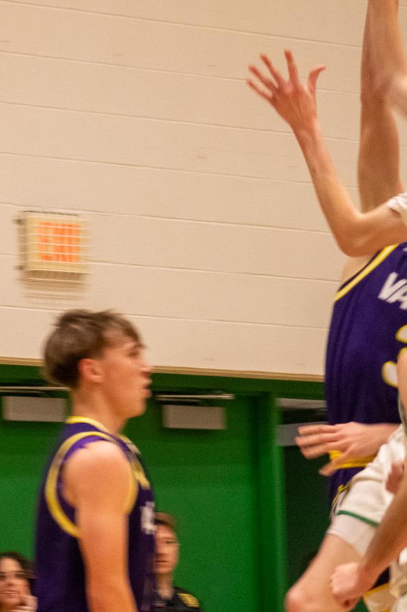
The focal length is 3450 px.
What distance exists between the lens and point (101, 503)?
30.1ft

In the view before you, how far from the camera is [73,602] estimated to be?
30.3ft

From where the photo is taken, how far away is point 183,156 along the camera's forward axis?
1788 cm

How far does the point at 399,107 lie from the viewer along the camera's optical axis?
10.7 meters

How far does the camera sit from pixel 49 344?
989 centimetres

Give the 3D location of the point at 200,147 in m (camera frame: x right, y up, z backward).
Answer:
(-0.02, 0.83, -17.98)

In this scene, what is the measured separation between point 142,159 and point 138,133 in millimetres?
143

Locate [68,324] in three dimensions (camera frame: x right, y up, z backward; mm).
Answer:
(-387, -52, -9916)

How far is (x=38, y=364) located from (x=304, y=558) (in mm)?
2283

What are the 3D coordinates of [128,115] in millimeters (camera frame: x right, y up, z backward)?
(-387, 977, -17676)

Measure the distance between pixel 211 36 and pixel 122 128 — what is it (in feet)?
3.12

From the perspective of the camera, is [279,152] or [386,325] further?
[279,152]

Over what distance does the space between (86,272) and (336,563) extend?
26.0 ft

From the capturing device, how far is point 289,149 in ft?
60.7

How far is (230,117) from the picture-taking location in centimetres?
1819

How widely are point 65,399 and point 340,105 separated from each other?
2.70m

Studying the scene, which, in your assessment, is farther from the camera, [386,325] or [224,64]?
[224,64]

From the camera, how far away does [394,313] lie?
395 inches

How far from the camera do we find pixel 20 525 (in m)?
16.7

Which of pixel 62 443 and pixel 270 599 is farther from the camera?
pixel 270 599

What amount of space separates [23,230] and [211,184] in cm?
143
